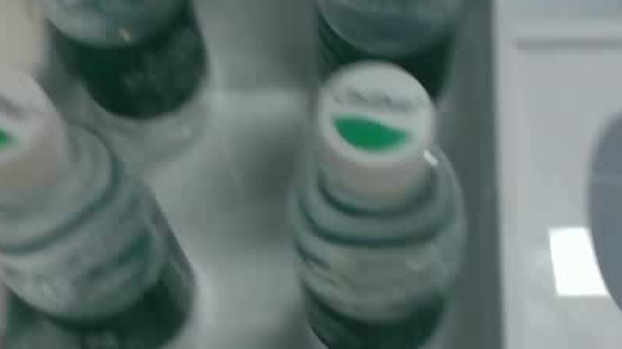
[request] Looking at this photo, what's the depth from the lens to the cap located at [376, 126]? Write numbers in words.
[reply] twenty-five centimetres
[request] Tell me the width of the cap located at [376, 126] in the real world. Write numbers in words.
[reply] three centimetres
